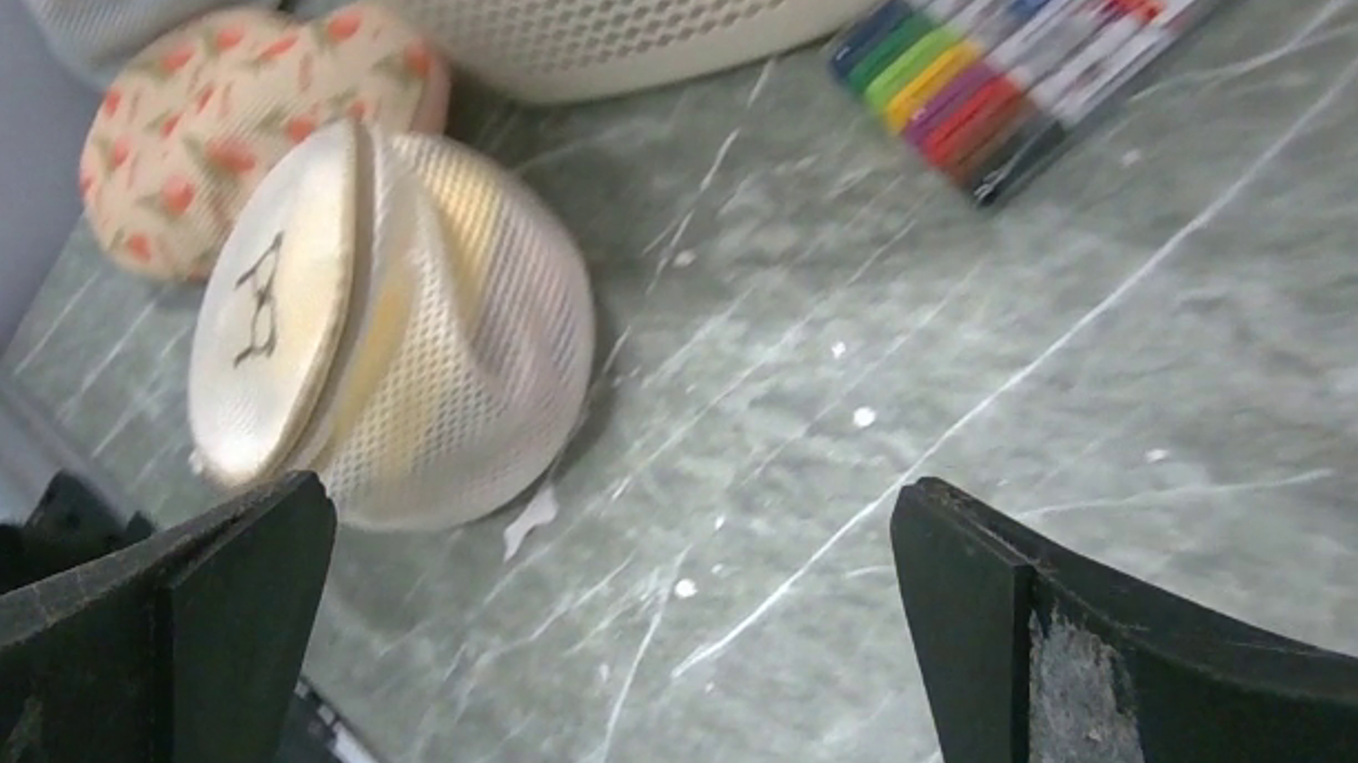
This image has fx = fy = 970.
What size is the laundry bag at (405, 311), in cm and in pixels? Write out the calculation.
Physical size ≈ 15.8 cm
Edge pixels: (340, 518), (459, 144)
Size in pixels = √((459 − 340)² + (518 − 144)²) = 392 px
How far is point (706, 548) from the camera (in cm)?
37.3
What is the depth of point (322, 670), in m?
0.452
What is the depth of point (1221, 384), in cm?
30.3
